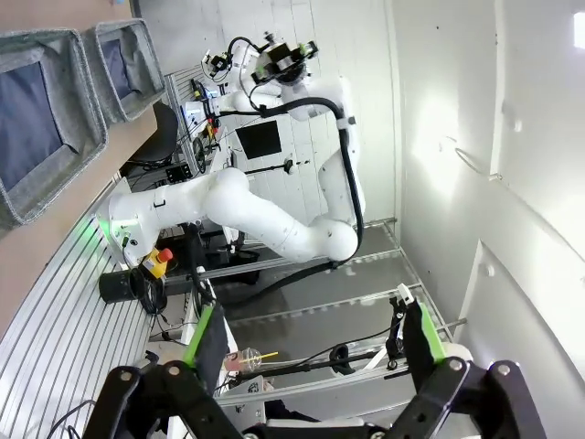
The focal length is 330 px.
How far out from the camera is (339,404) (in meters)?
2.499

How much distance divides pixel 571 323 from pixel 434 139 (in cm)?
191.6

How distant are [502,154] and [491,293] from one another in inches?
42.51

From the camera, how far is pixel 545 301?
5.160 feet

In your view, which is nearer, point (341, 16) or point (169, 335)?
point (169, 335)

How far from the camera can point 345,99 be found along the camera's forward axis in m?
0.815

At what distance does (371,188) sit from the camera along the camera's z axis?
379.7 cm

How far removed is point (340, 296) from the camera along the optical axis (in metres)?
3.379

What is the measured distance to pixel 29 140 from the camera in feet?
1.201

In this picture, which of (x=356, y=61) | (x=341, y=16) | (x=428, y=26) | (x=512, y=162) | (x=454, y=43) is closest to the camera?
(x=512, y=162)

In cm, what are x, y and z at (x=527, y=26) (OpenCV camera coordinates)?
(125.1, -106.8, 122.3)

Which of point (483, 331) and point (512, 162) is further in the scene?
point (483, 331)

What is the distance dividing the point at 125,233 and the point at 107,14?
0.587 meters

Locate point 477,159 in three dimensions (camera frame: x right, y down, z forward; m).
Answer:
(1.312, -0.469, 2.110)

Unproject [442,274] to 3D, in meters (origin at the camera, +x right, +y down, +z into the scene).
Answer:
(1.458, 0.491, 3.033)

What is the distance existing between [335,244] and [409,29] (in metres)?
2.669

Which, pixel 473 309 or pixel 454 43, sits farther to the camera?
pixel 473 309

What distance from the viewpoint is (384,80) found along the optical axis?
10.335ft

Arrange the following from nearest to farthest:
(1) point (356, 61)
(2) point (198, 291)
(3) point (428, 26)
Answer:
(2) point (198, 291), (3) point (428, 26), (1) point (356, 61)

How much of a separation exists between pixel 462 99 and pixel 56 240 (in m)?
2.517

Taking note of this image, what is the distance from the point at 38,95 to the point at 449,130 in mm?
2669

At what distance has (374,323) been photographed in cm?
309.0

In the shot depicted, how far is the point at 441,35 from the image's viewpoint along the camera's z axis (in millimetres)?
2097
